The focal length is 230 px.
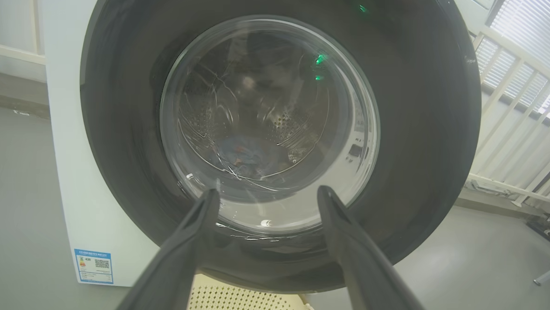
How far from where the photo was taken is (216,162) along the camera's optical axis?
0.399 meters

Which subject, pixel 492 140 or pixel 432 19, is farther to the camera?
pixel 492 140

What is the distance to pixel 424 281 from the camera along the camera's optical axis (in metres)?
0.834

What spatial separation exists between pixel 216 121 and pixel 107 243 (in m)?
0.322

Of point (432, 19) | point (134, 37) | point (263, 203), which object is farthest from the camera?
point (263, 203)

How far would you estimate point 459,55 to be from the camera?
21.0 cm

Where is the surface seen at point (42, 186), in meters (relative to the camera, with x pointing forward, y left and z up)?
(0.672, 0.725, -0.096)

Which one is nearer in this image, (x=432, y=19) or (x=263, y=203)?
(x=432, y=19)

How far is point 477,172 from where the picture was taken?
161.2cm

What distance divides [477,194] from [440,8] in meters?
2.027

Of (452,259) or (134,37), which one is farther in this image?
(452,259)

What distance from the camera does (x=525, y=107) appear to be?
4.673 feet

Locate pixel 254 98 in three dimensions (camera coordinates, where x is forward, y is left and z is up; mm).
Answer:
(362, 31, 88)

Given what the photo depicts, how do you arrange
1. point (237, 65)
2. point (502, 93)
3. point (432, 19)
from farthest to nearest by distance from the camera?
point (502, 93)
point (237, 65)
point (432, 19)

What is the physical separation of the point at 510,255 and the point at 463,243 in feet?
1.132

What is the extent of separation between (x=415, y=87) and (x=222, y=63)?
244 millimetres

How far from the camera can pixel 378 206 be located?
296 millimetres

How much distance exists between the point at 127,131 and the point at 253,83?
189 mm

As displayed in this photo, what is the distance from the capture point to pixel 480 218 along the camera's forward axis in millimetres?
1521

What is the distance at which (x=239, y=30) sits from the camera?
29.3 cm

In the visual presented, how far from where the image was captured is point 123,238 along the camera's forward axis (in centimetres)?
41.9

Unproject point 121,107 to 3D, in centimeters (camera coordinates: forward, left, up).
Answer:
(29.4, 19.9, 6.2)

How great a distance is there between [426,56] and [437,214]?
0.592 feet
